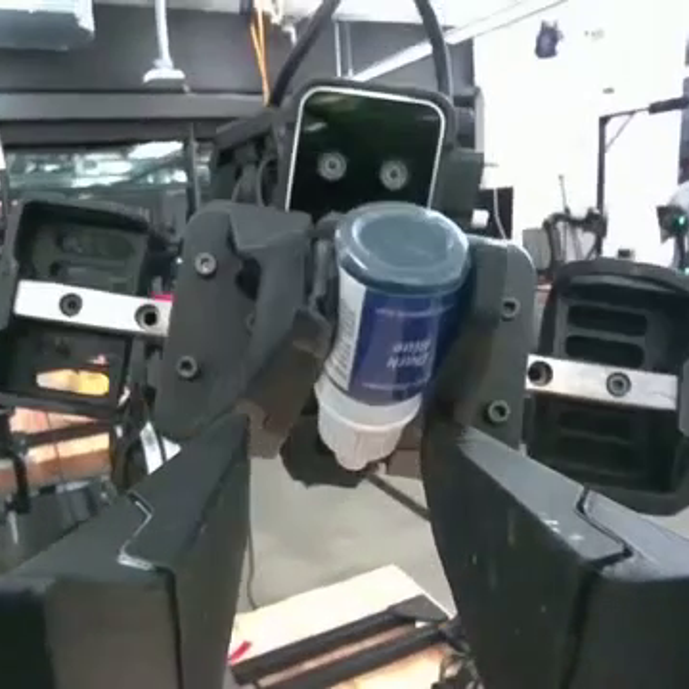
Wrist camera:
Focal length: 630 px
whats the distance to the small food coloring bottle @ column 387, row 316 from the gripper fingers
Around 29 millimetres, I'd say.

